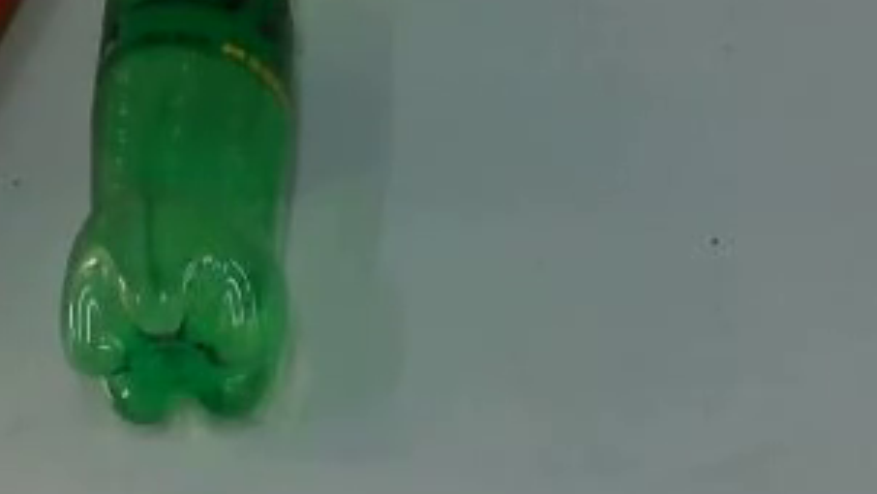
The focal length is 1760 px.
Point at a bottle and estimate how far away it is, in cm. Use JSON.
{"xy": [175, 292], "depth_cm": 46.0}
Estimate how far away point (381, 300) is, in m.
0.52
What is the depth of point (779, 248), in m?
0.52
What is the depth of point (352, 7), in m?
0.61
